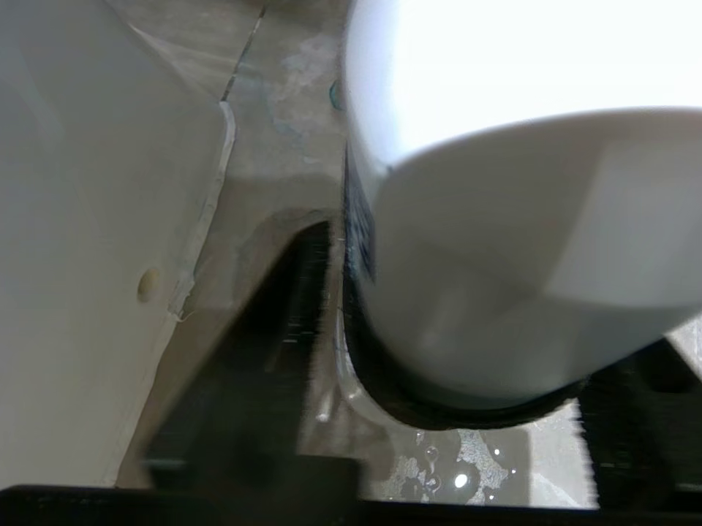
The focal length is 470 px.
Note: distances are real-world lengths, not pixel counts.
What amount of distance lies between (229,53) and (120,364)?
0.234m

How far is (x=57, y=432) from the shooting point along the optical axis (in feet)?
0.627

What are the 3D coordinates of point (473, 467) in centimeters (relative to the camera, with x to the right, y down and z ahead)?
(6.7, 11.2, 25.1)

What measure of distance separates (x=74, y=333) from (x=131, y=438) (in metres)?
0.078

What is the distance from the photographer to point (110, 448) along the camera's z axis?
0.227 m

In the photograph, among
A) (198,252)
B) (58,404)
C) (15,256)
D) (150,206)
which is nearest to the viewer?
(15,256)

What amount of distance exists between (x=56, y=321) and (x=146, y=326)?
5.9 cm

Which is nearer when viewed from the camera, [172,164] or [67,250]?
[67,250]

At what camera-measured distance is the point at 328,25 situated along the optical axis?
356 millimetres

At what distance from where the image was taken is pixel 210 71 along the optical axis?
34.2 centimetres

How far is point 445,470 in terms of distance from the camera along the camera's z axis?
25.1cm

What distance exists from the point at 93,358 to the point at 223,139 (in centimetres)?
16.5

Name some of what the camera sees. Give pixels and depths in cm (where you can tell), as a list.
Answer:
- floor (277,146): 32.1 cm
- white container (554,220)

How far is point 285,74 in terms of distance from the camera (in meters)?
0.342

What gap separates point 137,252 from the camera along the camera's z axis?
22.5cm

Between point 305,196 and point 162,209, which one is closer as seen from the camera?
point 162,209

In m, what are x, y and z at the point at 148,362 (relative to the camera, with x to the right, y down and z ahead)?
(-0.102, 0.051, 0.248)

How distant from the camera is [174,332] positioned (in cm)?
26.8
